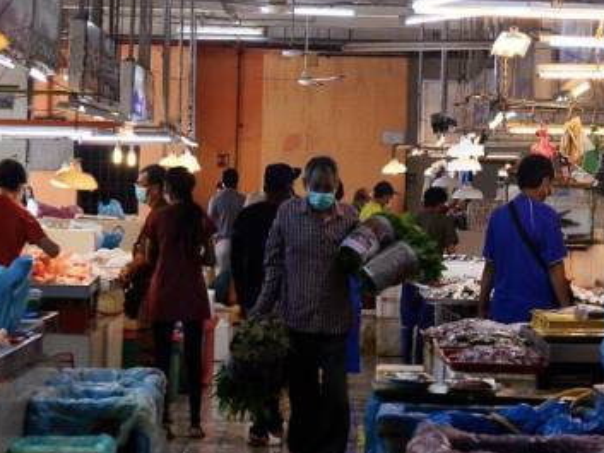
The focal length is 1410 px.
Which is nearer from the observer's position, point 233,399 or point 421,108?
point 233,399

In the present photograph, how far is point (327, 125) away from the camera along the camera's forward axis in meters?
28.7

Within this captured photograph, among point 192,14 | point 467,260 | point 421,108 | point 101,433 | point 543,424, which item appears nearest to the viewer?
point 543,424

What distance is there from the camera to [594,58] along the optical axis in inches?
480

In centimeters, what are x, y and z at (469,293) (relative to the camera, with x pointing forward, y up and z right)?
(1116, -53, 132)

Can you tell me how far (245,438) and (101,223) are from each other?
673 cm

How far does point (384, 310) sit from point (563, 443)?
11.4m

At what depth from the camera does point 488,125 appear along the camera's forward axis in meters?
17.3

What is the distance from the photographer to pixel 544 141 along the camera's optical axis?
1572 cm

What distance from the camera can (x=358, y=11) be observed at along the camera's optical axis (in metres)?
22.7

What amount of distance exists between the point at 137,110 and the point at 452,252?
13.2ft

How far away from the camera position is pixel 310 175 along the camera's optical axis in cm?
839

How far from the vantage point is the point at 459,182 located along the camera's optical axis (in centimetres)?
2419

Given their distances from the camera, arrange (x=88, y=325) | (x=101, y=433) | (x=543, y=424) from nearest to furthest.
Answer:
(x=543, y=424)
(x=101, y=433)
(x=88, y=325)

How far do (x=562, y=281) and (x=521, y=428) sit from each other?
3.27 meters

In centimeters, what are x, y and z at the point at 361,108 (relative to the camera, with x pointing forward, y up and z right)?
(2885, 242, 123)

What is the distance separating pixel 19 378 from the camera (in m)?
7.67

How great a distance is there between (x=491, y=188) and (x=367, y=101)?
310 cm

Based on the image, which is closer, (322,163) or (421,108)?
(322,163)

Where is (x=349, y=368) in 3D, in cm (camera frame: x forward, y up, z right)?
(1076, -108, 36)

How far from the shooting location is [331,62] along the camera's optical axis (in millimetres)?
28707

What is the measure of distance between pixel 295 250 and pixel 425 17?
6.43ft

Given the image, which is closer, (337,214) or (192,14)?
(337,214)
